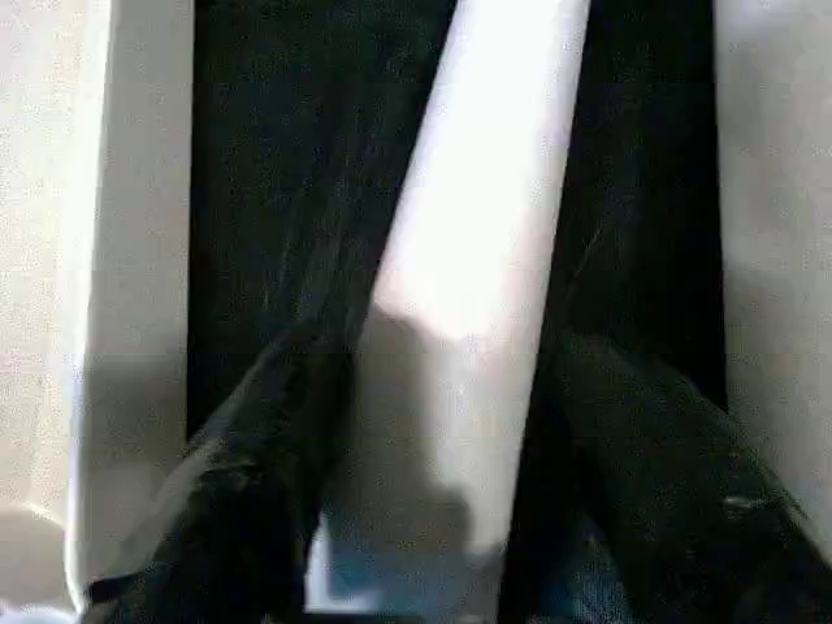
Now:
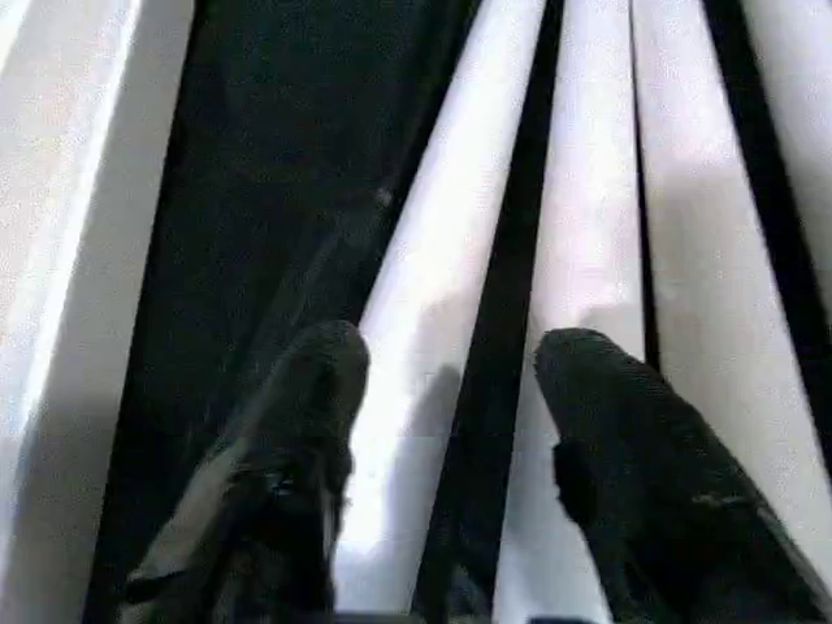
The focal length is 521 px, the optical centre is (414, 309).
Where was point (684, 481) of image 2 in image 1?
on the gripper
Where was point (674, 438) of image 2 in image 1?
on the gripper
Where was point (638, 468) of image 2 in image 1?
on the gripper
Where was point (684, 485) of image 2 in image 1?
on the gripper
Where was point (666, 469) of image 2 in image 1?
on the gripper
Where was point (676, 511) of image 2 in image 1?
on the gripper
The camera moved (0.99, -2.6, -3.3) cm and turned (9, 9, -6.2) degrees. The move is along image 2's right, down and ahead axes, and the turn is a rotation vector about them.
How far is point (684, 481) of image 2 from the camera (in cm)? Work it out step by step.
Same point in image 1: it moves with the camera, so can't triangulate
Depth ≈ 6.5 cm
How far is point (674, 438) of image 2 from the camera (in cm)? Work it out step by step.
Same point in image 1: it moves with the camera, so can't triangulate
Depth ≈ 7.1 cm
